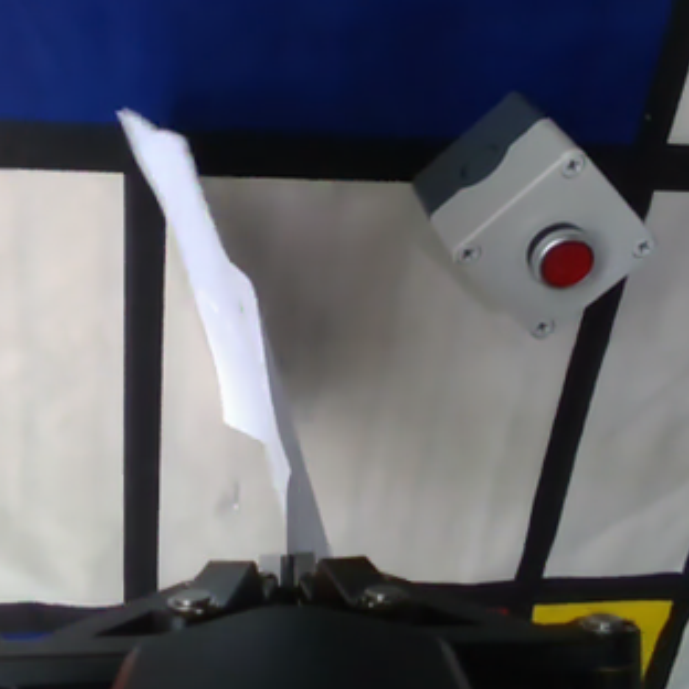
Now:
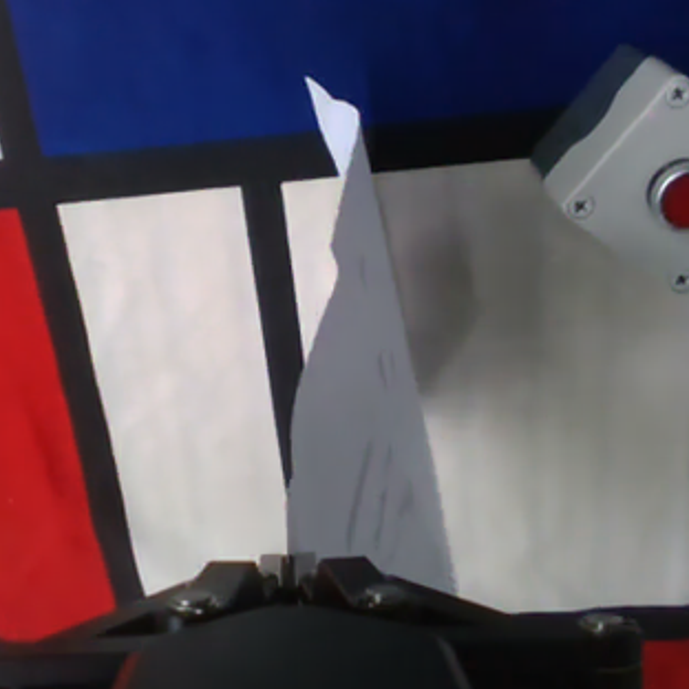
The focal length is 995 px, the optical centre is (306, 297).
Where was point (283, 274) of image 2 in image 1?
[154, 265]
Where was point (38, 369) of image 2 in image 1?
out of view
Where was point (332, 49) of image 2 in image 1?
[239, 51]
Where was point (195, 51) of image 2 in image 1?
[94, 30]
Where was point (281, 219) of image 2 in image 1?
[160, 211]
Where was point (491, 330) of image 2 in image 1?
[348, 336]
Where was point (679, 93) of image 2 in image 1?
[572, 165]
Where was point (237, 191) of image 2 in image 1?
[119, 177]
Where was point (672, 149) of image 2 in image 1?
[557, 213]
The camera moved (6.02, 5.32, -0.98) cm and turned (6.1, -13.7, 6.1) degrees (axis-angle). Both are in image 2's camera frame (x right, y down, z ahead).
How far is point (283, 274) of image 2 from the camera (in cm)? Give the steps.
In image 1: (154, 265)
Lens distortion: small
Without the rotation = (154, 265) rotated by (-6.1, 13.7, -6.1) degrees = (396, 375)
Shift in x = 396 − 283 = 113 px
Pixels from centre = 396 − 306 = 90 px
Depth = (focal length × move right − pixels from centre × move ahead) / shift = (995 × 6.02 − 90 × (-0.98)) / 113 = (5989.9 − (-88.2)) / 113 = 6078.1 / 113 = 53.8 cm
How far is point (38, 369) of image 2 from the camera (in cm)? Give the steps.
In image 1: out of view, so can't triangulate
Depth ≈ 56.3 cm
